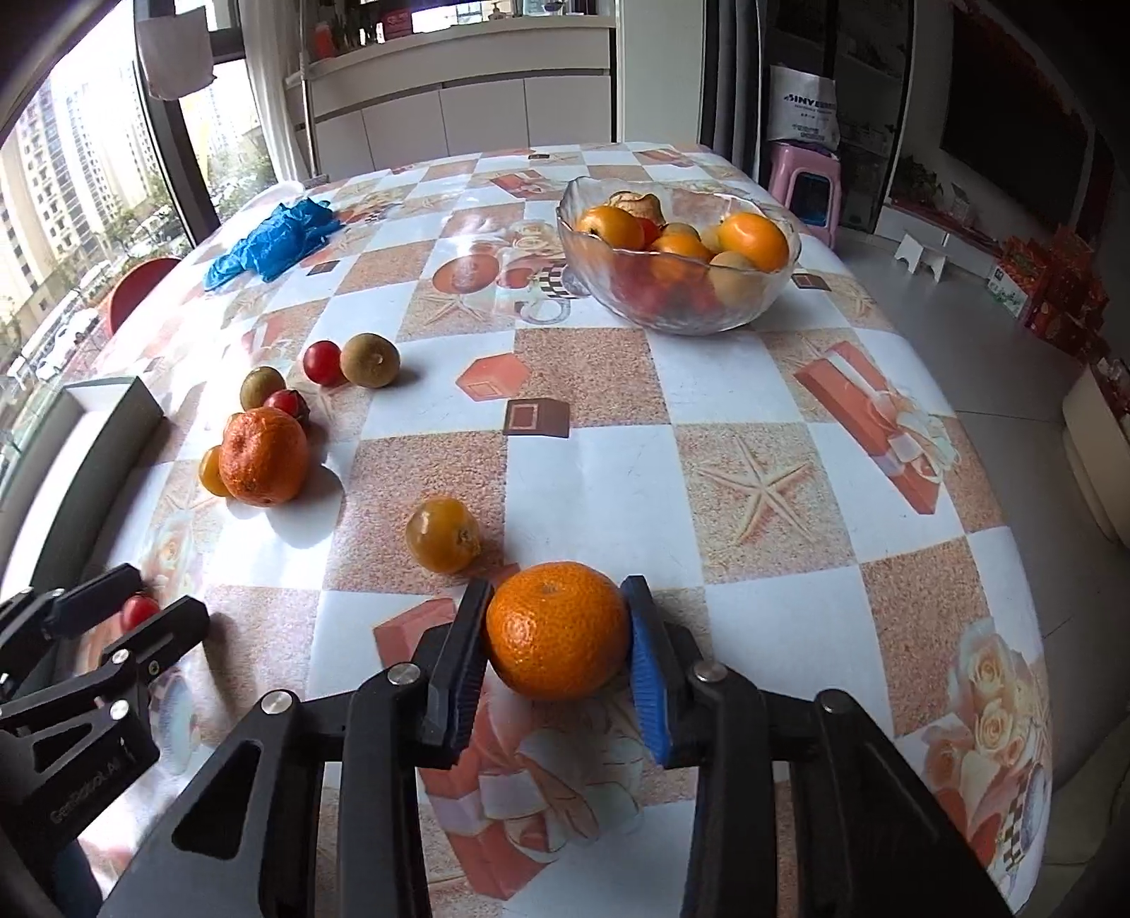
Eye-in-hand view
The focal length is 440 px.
Input: Not the length, the width: how wide is the orange near 558,635? Use centimetres. Round it.
Output: ~3 centimetres
Input: camera to the pink stool distance pls
Use centimetres. Round it.
Output: ~107 centimetres
Input: Work out how far the orange near 558,635 is from the camera's viewpoint. Use centimetres. Round it.
Output: ~9 centimetres
